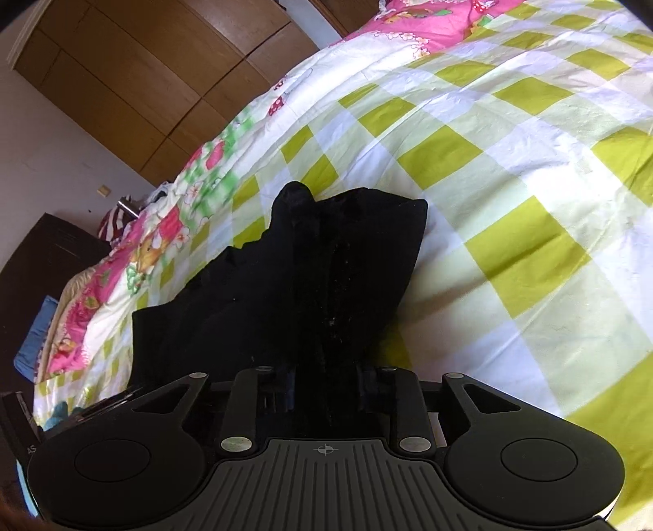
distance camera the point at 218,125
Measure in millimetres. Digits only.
1921

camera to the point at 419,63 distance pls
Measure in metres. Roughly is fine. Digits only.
0.32

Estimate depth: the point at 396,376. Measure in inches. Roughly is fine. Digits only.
4

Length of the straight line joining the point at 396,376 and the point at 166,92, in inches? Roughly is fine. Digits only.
94

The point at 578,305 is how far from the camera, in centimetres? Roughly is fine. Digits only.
11

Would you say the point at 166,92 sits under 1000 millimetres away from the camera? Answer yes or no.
No.

